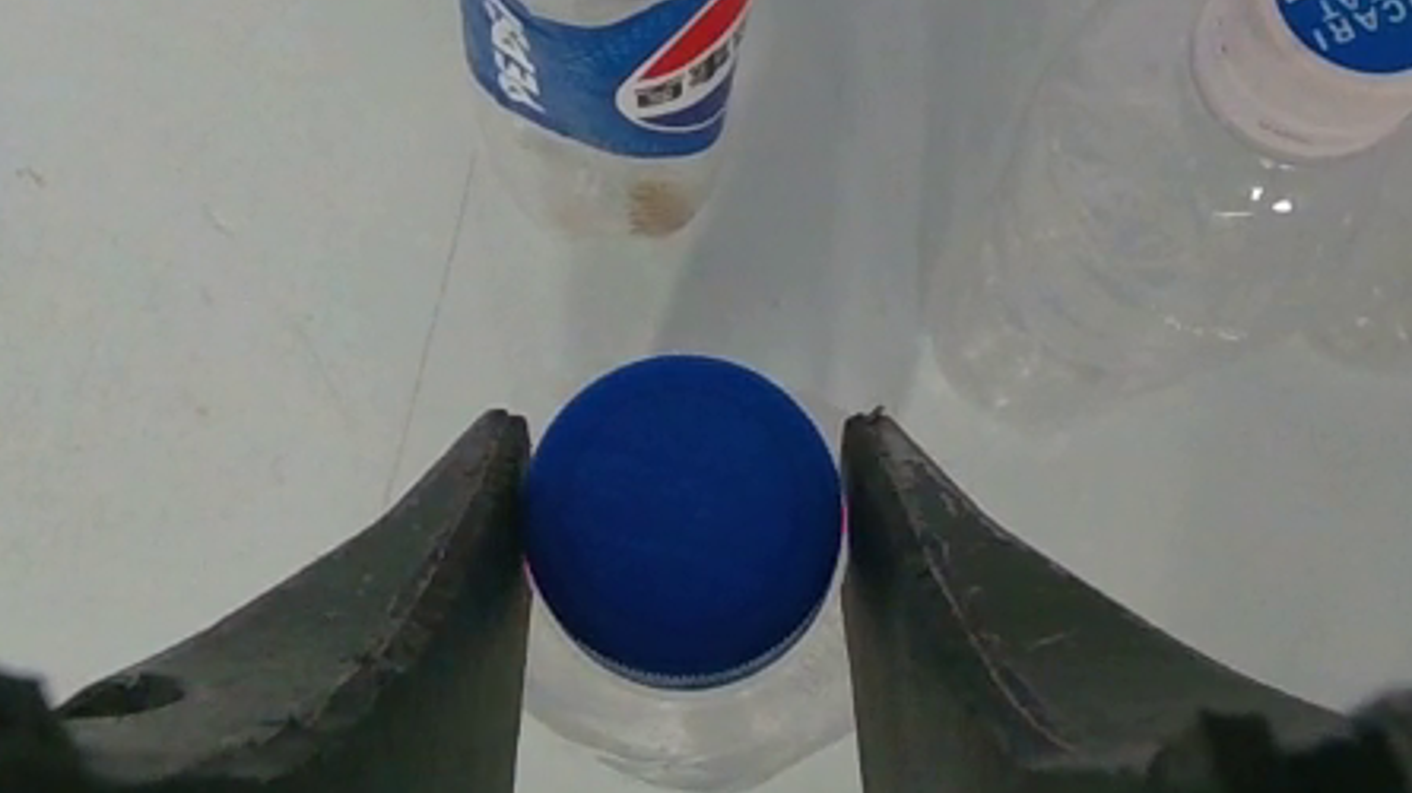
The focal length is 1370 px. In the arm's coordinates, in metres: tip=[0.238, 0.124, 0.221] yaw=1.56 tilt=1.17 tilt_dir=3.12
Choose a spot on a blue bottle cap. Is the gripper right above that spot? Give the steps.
Blue bottle cap: at (683, 512)
Where the gripper would land: (687, 444)
Gap right in the image ≈ 0.000 m
Gap up in the image ≈ -0.010 m
Image right, in the arm's axes = (cos(yaw), sin(yaw)) = (cos(1.56), sin(1.56)) = (0.011, 1.000)
Image up, in the arm's axes = (-sin(yaw), cos(yaw)) = (-1.000, 0.011)
Move = gap right · image right + gap up · image up = 0.000 · (0.011, 1.000) + (-0.010) · (-1.000, 0.011) = (0.010, 0.000) m
Target = tip + move = (0.238, 0.124) + (0.010, 0.000) = (0.248, 0.124) m
Distance to move = √(0.010² + 0.000²) = 0.010 m
Lined up (within 0.02 m)? 0.010 < 0.02, so yes
